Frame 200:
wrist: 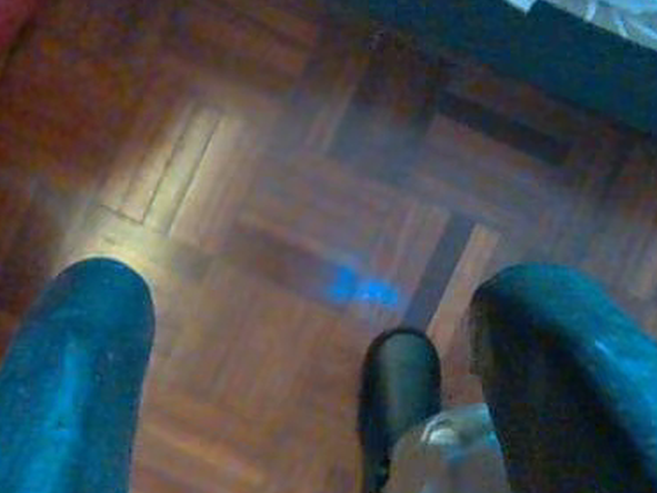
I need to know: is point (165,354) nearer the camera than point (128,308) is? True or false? false
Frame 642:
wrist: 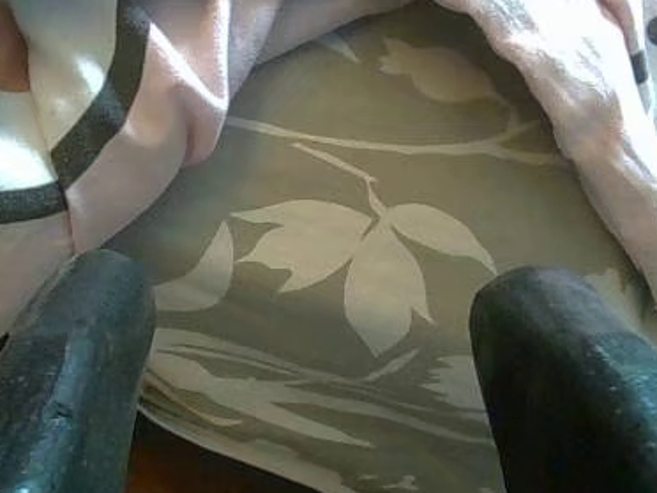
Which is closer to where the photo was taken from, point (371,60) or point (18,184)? point (18,184)
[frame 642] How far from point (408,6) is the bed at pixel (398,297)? 10.8 centimetres
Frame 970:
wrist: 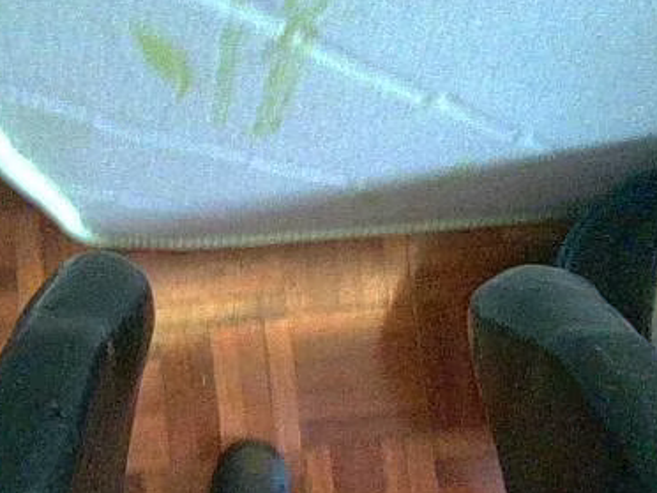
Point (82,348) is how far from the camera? 7.2 centimetres
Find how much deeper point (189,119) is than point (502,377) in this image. 21.4 centimetres
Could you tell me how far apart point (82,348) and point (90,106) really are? 23.9 centimetres
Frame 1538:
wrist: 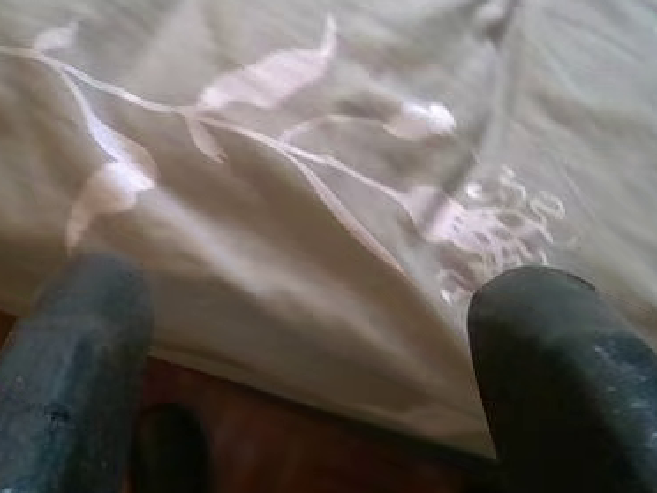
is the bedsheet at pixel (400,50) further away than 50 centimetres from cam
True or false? false
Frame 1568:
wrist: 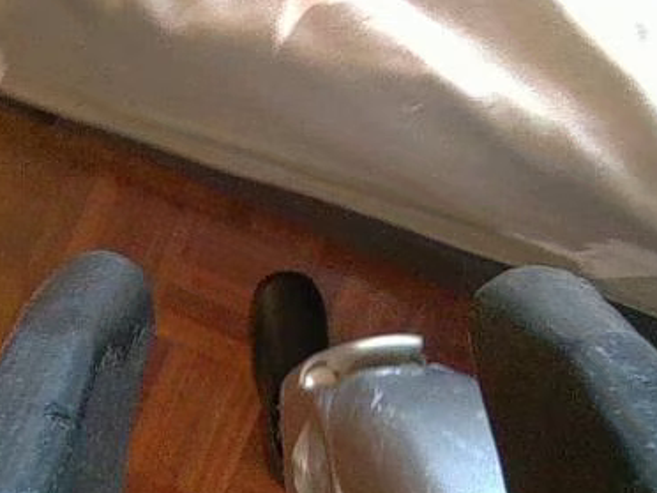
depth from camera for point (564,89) 28.2 centimetres
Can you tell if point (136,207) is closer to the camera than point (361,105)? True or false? false
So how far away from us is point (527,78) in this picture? 28.1 centimetres
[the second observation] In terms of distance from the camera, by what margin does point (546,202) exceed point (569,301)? 16.6 centimetres
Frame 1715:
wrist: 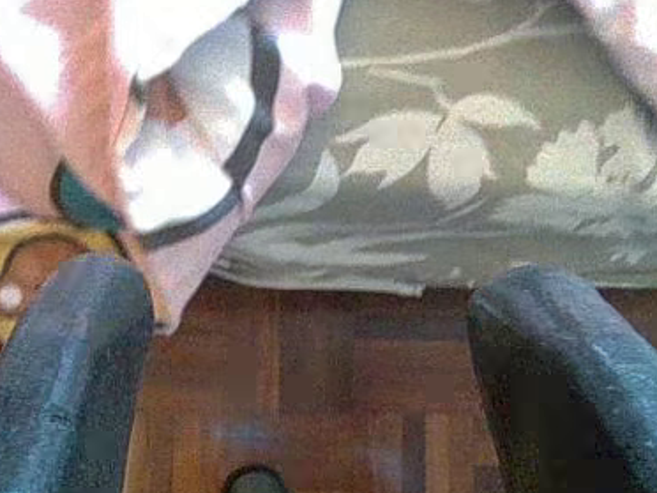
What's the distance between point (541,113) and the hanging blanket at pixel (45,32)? 21.0 centimetres
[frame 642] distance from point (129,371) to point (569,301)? 5.2 centimetres
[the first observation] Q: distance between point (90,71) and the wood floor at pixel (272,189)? 20.0 centimetres
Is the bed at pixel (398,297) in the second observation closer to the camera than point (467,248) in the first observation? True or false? true
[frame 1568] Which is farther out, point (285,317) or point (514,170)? point (285,317)
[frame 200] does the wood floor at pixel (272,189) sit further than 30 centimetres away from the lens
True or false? true
